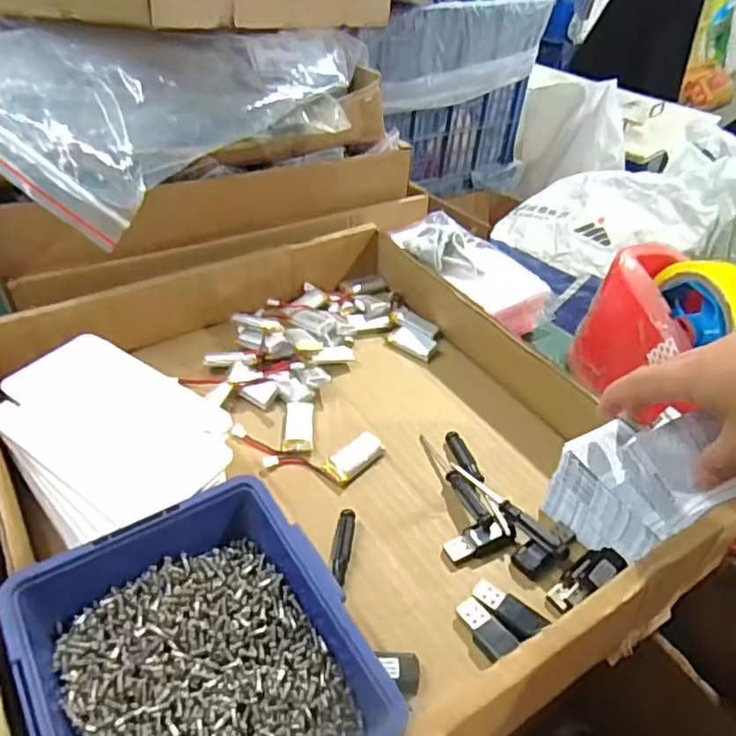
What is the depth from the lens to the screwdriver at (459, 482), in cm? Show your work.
Edge pixels: (423, 435), (486, 525)
Physical size across the view ≈ 7.0 cm
Size in pixels = √((486 − 423)² + (525 − 435)²) = 110 px
Focal length ≈ 610 px
Distance from the camera = focal length × physical size / size in pixels = 610 × 7.0 / 110 = 38.8 cm
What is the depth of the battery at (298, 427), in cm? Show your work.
Edge pixels: (300, 401), (297, 452)
Physical size across the view ≈ 3.5 cm
Size in pixels = √((300 − 297)² + (452 − 401)²) = 51 px
Distance from the camera = focal length × physical size / size in pixels = 610 × 3.5 / 51 = 41.9 cm
